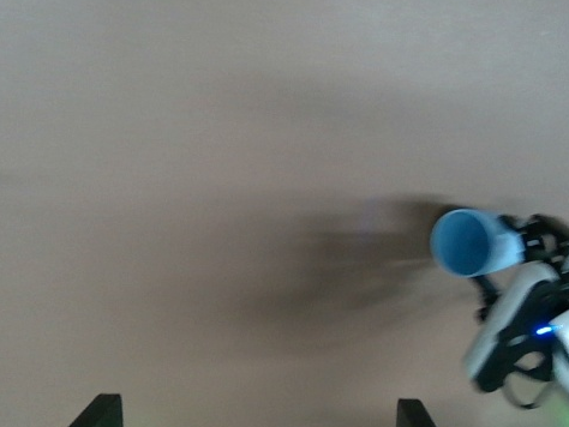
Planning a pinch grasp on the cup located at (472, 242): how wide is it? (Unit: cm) about 7.0 cm
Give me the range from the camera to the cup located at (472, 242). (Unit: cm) about 49.8 cm
